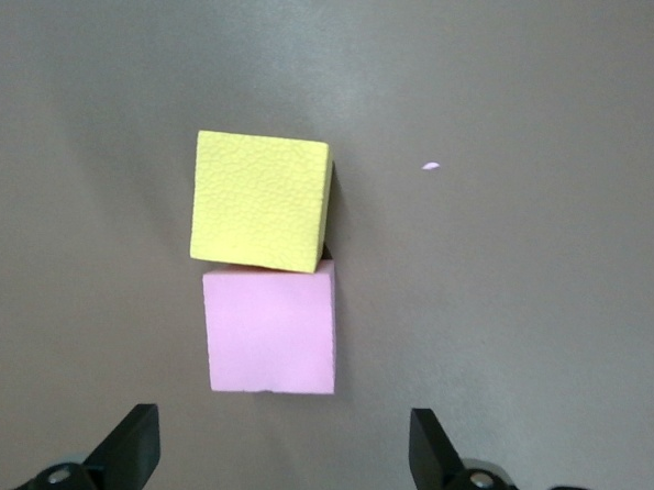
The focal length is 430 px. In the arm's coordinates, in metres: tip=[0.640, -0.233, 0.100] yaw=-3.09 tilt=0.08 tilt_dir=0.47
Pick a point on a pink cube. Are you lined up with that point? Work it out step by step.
Pink cube: pixel (272, 330)
Where the gripper would land: (298, 382)
Error right in the picture ~ -0.013 m
Error up in the picture ~ 0.027 m
Picture right, in the arm's axes = (cos(yaw), sin(yaw)) = (cos(-3.09), sin(-3.09)) = (-0.999, -0.052)
Picture up, in the arm's axes = (-sin(yaw), cos(yaw)) = (0.052, -0.999)
Move = error right * picture right + error up * picture up = -0.013 * (-0.999, -0.052) + 0.027 * (0.052, -0.999) = (0.014, -0.026) m
Target = tip + move = (0.640, -0.233) + (0.014, -0.026) = (0.654, -0.259) m
Length of the move = sqrt(0.014**2 + (-0.026)**2) = 0.030 m
Lined up (within 0.02 m)? 0.030 >= 0.02, so no
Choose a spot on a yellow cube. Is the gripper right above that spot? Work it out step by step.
Yellow cube: pixel (259, 201)
Where the gripper would land: (298, 382)
Error right in the picture ~ -0.015 m
Error up in the picture ~ 0.089 m
Picture right, in the arm's axes = (cos(yaw), sin(yaw)) = (cos(-3.09), sin(-3.09)) = (-0.999, -0.052)
Picture up, in the arm's axes = (-sin(yaw), cos(yaw)) = (0.052, -0.999)
Move = error right * picture right + error up * picture up = -0.015 * (-0.999, -0.052) + 0.089 * (0.052, -0.999) = (0.020, -0.088) m
Target = tip + move = (0.640, -0.233) + (0.020, -0.088) = (0.660, -0.321) m
Length of the move = sqrt(0.020**2 + (-0.088)**2) = 0.090 m
Lined up (within 0.02 m)? 0.090 >= 0.02, so no
